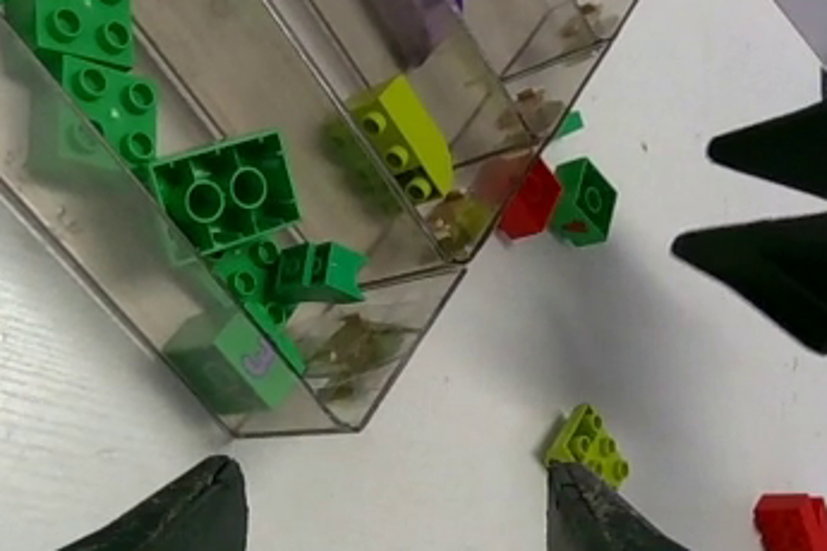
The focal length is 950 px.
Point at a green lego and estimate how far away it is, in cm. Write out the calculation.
Location: (581, 221)
Opposite edges: (581, 246), (589, 162)
Apparent size = sqrt((589 - 581)^2 + (246 - 162)^2) = 84 px
True size ≈ 4.3 cm
Distance from the camera = focal length * true size / apparent size = 950 * 4.3 / 84 = 48.6 cm
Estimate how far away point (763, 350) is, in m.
0.661
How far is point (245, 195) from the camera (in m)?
0.314
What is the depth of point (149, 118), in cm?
30.3
